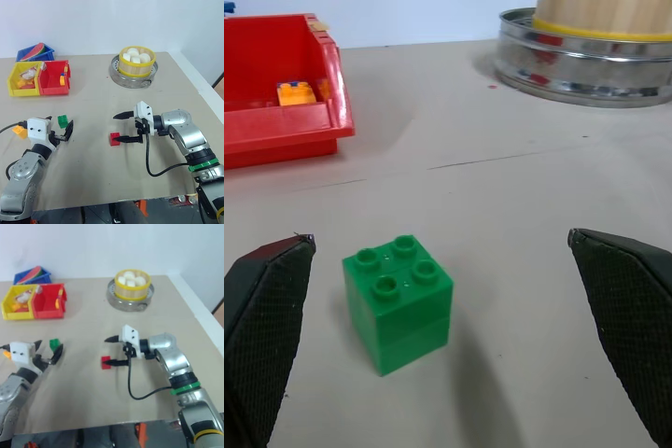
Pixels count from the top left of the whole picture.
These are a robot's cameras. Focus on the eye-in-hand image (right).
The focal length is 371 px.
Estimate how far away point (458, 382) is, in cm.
13.9
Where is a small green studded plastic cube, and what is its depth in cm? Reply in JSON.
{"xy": [396, 302], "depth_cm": 12.4}
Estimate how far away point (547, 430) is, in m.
0.122
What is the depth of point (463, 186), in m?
0.248
